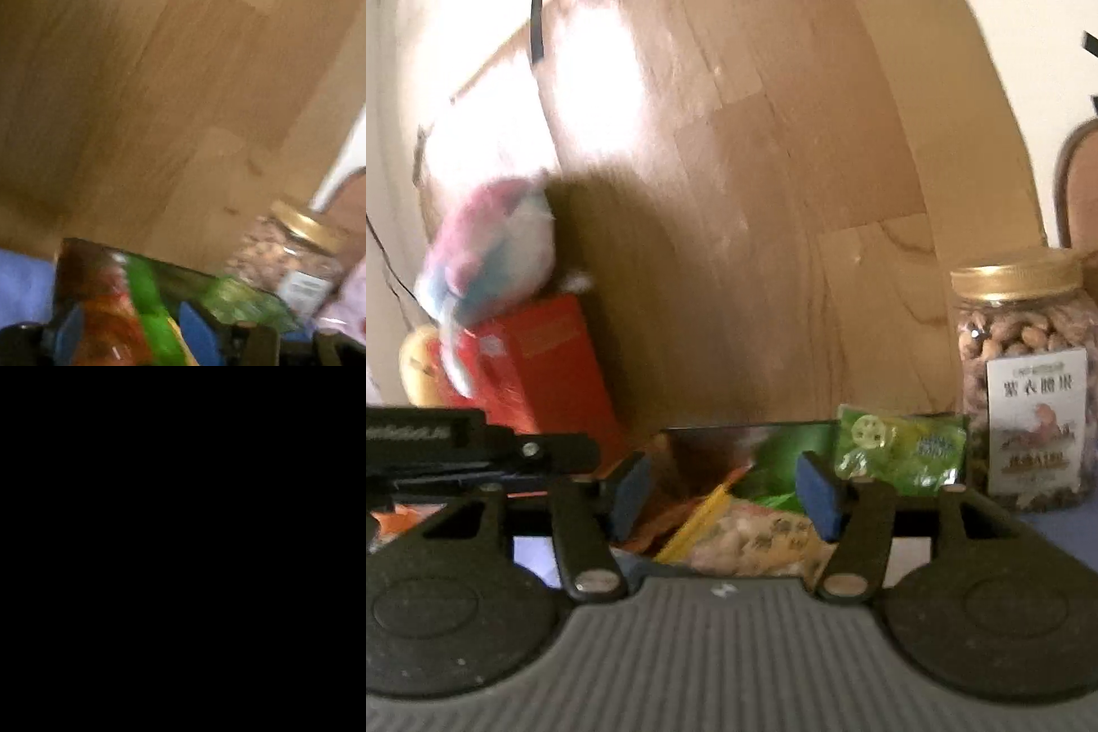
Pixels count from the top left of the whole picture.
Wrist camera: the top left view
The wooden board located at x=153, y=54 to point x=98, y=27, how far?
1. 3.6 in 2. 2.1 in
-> 2
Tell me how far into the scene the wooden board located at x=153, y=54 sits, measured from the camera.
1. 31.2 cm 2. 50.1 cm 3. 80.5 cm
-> 1
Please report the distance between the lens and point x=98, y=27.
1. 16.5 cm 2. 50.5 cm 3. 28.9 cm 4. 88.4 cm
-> 3
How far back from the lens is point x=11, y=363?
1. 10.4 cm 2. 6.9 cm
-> 2
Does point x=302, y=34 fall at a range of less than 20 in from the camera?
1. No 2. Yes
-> 2
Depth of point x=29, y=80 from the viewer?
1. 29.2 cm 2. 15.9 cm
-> 1
